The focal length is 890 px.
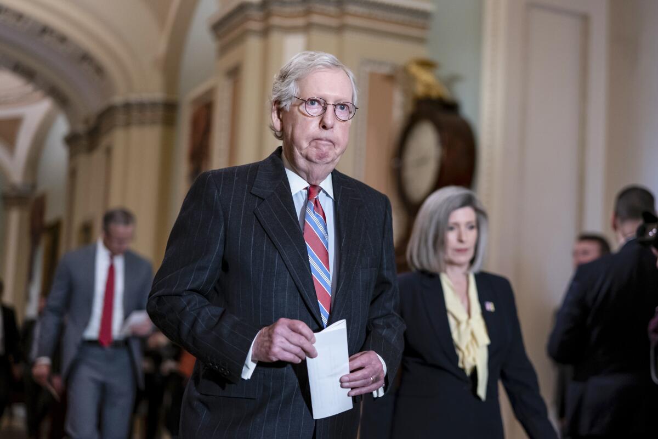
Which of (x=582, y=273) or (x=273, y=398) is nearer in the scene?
(x=273, y=398)

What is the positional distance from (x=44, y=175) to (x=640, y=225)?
1966 centimetres

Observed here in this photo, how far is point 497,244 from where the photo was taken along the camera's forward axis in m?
6.48

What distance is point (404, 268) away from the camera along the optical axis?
7.55m

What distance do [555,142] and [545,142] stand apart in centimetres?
8

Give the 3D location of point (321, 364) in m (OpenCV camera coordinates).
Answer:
(-0.02, 0.36, 2.19)

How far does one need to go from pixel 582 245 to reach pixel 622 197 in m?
1.69

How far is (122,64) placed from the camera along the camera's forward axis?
13.1 m

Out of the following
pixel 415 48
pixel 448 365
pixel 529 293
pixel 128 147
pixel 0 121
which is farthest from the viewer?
pixel 0 121

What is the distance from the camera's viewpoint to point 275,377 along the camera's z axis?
228 centimetres

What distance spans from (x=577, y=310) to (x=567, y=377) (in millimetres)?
2298

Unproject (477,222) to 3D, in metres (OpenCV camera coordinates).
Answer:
(0.64, 0.01, 3.84)

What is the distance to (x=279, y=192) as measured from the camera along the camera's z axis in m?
2.41

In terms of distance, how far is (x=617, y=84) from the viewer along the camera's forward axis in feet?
22.2

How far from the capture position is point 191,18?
1229 cm

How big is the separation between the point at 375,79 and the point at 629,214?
395 cm

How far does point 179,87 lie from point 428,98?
633 cm

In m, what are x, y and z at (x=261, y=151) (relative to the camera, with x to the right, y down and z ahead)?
(-0.61, -0.62, 8.12)

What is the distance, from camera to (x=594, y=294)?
4.29 m

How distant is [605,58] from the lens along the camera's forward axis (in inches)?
268

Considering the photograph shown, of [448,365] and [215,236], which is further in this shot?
[448,365]

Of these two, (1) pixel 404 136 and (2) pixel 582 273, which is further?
(1) pixel 404 136

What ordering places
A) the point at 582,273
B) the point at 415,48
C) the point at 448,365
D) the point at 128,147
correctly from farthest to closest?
the point at 128,147 > the point at 415,48 > the point at 582,273 > the point at 448,365
